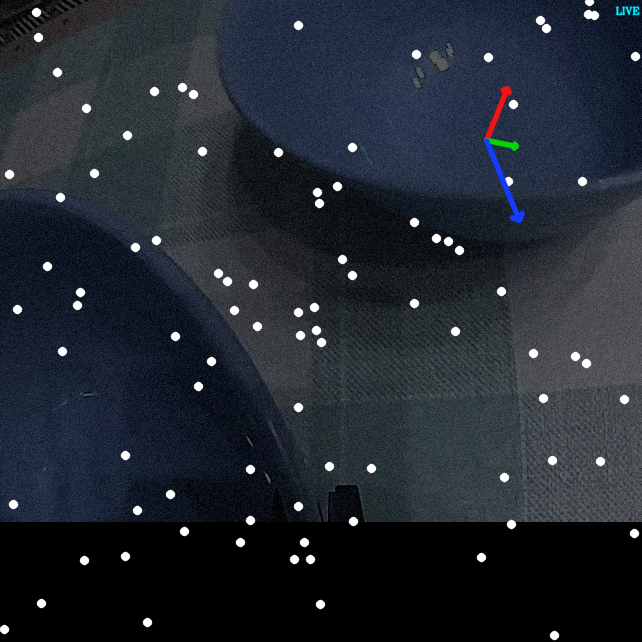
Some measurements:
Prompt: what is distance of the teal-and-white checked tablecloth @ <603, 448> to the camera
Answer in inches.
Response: In this image, the depth of the teal-and-white checked tablecloth @ <603, 448> is roughly 6.3 in.

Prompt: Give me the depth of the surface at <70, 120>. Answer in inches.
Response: From the lens, the surface at <70, 120> is about 12.9 in away.

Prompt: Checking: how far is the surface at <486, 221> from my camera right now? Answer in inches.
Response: In this image, the depth of the surface at <486, 221> is roughly 5.6 in.

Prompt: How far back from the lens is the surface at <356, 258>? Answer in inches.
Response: The depth of the surface at <356, 258> is 8.6 in.

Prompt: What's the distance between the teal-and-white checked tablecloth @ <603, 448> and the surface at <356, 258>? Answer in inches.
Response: The straight-line distance between the teal-and-white checked tablecloth @ <603, 448> and the surface at <356, 258> is 4.5 in.

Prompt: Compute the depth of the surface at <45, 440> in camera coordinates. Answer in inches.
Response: By my estimate, the surface at <45, 440> is 6.5 in from the camera.

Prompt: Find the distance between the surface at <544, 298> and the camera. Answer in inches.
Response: In this image, the depth of the surface at <544, 298> is roughly 7.4 in.

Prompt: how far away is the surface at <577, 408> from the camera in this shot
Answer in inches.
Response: The camera's distance to the surface at <577, 408> comes out to 6.6 in.

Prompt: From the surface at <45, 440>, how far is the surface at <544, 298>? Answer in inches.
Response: The estimated distance from the surface at <544, 298> to the surface at <45, 440> is 7.1 in.

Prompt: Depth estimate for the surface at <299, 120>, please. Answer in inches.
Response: Measured from the camera, the surface at <299, 120> is 7.2 in away.

